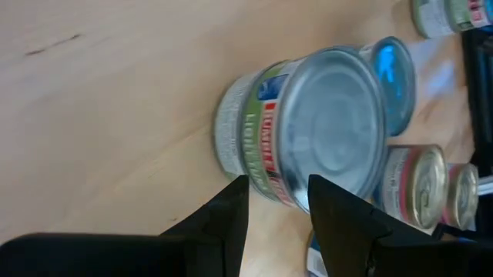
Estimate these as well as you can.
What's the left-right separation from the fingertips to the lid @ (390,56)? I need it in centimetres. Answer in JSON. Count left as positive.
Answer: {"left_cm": -11.1}
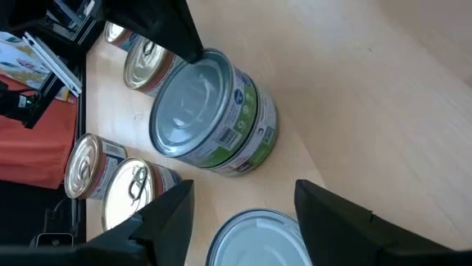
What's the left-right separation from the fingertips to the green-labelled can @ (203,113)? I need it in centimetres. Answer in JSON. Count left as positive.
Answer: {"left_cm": 2.2}
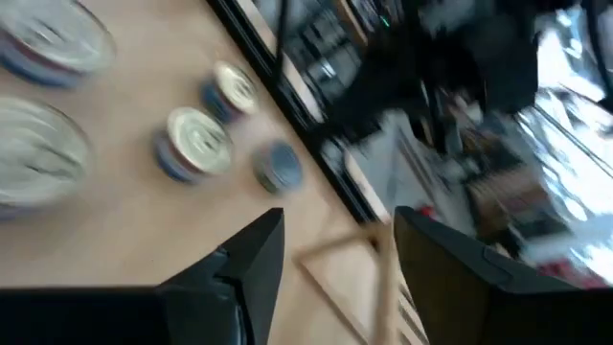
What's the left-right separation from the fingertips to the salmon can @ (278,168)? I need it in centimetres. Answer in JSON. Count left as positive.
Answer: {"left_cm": 5.0}
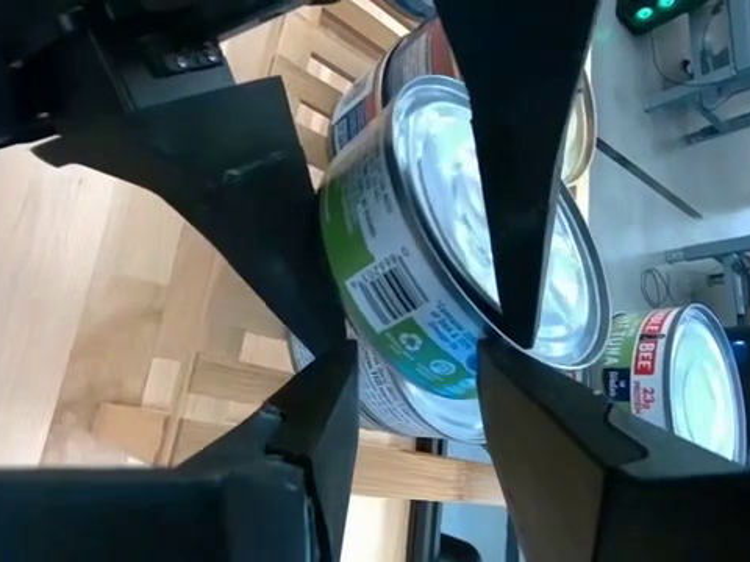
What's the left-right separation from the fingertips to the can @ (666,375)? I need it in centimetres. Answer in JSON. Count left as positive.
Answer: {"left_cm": -10.9}
